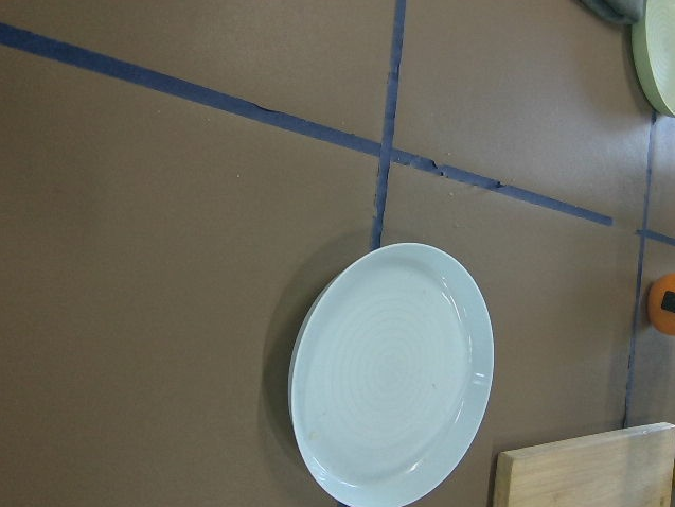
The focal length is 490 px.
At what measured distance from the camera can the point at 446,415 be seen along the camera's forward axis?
0.391 m

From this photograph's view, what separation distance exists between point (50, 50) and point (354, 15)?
19.1cm

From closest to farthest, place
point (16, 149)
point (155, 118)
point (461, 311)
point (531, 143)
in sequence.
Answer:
point (16, 149) < point (155, 118) < point (461, 311) < point (531, 143)

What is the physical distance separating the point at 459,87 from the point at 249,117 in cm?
18.7

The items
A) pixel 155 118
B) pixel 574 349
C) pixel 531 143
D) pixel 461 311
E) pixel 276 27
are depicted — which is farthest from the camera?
pixel 574 349

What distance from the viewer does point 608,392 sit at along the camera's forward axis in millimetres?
540

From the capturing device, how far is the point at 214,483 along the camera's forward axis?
0.949ft

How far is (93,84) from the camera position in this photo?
0.814 feet

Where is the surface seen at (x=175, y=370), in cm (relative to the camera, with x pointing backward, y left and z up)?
(-27.5, 9.0, -6.5)

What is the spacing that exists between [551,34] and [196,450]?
1.515ft

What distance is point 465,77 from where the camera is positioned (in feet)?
1.308

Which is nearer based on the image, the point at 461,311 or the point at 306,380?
the point at 306,380

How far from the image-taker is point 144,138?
0.262 metres

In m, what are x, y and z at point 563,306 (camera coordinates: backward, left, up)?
(-0.486, -0.223, -0.052)

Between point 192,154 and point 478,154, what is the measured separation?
0.240 meters

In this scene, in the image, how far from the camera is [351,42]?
33.5 centimetres

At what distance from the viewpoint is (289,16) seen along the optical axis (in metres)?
0.309

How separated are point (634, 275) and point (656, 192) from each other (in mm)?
110

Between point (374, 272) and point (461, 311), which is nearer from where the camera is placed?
point (374, 272)

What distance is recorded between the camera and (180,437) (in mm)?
278

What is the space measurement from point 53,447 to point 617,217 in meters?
0.554

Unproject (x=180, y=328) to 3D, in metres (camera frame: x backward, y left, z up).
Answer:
(-0.276, 0.088, -0.042)

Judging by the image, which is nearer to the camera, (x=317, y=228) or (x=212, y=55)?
(x=212, y=55)
